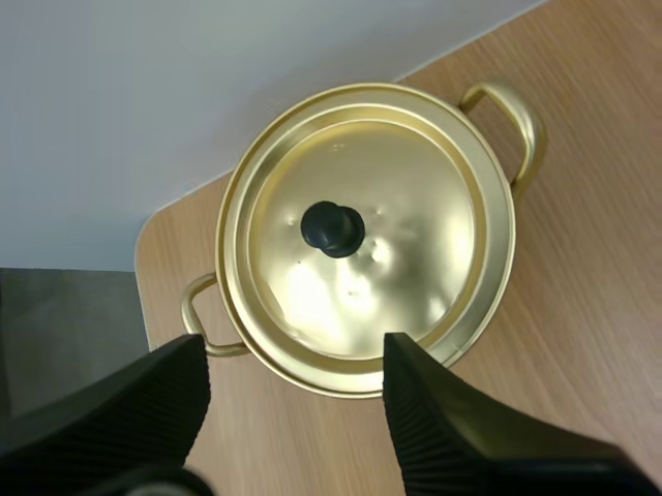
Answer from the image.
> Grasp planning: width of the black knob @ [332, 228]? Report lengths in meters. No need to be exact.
In reality, the black knob @ [332, 228] is 0.03 meters wide.
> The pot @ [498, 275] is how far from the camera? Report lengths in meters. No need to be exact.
The pot @ [498, 275] sits 0.19 meters from the camera.
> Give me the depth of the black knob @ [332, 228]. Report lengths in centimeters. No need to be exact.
Measured from the camera, the black knob @ [332, 228] is 19 centimeters away.
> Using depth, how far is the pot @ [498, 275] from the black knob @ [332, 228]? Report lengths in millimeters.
Straight-line distance, the pot @ [498, 275] to the black knob @ [332, 228]: 80 millimeters.
